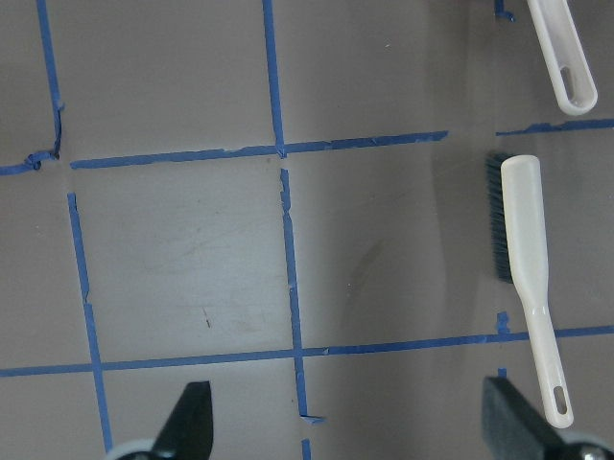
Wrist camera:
the point at (587, 37) depth: 46.7 centimetres
the point at (193, 361) distance from viewpoint: 53.9 centimetres
the point at (447, 407) distance to camera: 55.2 centimetres
